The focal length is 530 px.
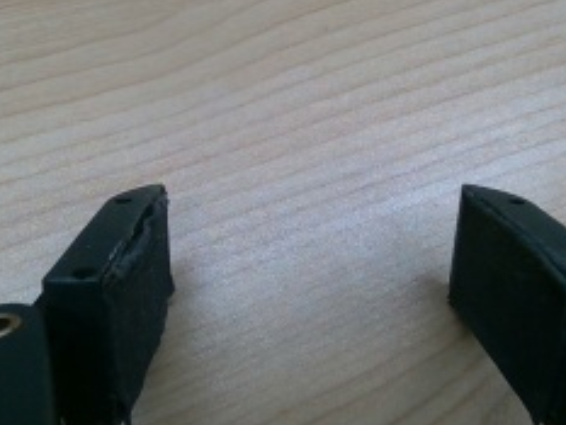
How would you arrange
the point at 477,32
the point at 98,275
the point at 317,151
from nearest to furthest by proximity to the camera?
the point at 98,275, the point at 317,151, the point at 477,32

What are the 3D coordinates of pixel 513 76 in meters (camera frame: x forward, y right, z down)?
(0.139, 0.060, -0.036)

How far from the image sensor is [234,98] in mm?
133

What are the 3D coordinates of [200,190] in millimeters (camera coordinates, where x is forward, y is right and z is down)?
(120, -19, -5)

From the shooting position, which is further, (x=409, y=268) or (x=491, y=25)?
(x=491, y=25)

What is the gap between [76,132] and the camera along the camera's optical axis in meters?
0.126

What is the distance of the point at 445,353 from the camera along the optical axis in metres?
0.104

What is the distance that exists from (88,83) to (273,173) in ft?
0.181

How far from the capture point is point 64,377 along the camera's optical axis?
6.8 cm

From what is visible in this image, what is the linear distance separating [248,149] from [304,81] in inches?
1.01

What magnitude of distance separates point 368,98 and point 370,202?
31 mm

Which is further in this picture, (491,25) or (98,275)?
(491,25)

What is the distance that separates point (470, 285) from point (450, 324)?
0.021m

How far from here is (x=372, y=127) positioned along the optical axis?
0.130 metres

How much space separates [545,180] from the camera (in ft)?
0.408

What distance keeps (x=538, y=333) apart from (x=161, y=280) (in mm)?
57

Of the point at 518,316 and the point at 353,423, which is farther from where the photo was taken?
the point at 353,423

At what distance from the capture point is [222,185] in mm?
120

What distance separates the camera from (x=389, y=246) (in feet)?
0.377

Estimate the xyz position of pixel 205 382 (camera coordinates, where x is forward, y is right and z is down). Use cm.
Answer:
(10.0, -1.5, 3.2)

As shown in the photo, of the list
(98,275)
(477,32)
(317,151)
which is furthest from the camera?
(477,32)

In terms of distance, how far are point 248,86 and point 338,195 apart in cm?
3.9

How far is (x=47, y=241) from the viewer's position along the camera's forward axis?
0.368ft
